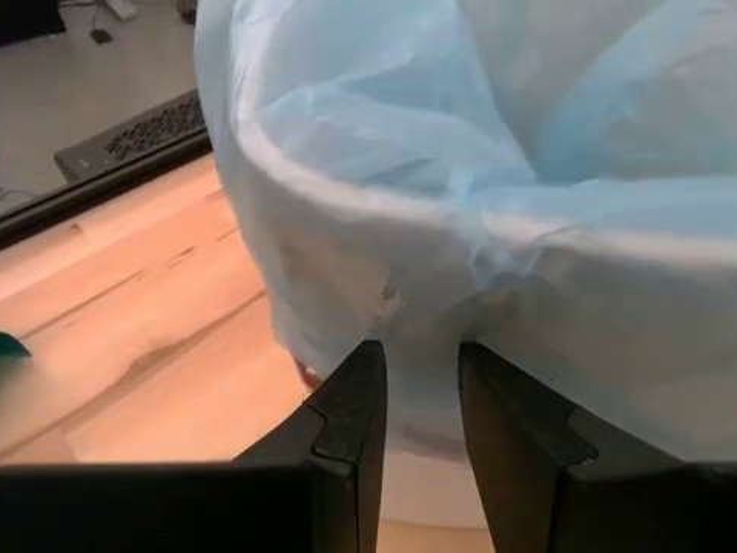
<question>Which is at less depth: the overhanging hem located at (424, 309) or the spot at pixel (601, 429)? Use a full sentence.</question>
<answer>Comparing the overhanging hem located at (424, 309) with the spot at pixel (601, 429), the nearer to the camera is the spot at pixel (601, 429).</answer>
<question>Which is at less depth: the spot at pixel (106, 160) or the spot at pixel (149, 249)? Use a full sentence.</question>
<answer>Comparing the spot at pixel (106, 160) with the spot at pixel (149, 249), the nearer to the camera is the spot at pixel (149, 249).</answer>
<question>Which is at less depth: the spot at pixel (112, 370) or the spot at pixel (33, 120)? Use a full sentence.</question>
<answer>Comparing the spot at pixel (112, 370) with the spot at pixel (33, 120), the nearer to the camera is the spot at pixel (112, 370).</answer>
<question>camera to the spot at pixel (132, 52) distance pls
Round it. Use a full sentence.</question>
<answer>The spot at pixel (132, 52) is at a depth of 206 centimeters.</answer>
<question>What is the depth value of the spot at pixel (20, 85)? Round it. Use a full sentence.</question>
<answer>The z-distance from the camera to the spot at pixel (20, 85) is 191 centimeters.</answer>
